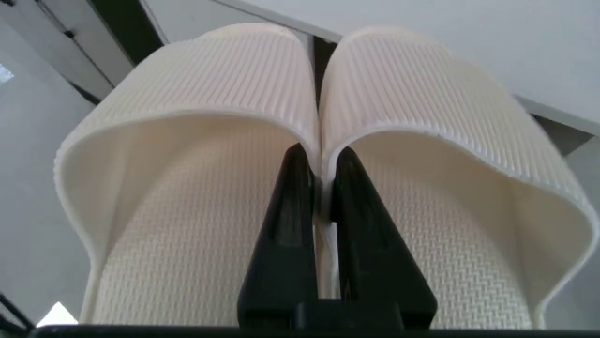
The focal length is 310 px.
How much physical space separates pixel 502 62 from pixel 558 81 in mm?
50

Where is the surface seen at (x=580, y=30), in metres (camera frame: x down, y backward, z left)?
(-0.141, -0.313, -0.290)

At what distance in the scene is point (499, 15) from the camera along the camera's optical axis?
0.329m

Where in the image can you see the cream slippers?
(394,122)

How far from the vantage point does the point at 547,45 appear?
0.304m

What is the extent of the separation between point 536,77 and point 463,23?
0.308 feet

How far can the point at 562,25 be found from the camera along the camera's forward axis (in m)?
0.317

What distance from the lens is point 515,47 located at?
305 millimetres

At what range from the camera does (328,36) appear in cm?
34.1

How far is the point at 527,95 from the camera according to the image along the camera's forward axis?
27.5cm

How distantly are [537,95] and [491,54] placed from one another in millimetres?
60

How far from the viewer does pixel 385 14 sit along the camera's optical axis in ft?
1.131

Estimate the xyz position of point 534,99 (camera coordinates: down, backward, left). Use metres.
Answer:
(-0.061, -0.272, -0.212)

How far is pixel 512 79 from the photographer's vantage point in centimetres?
28.6
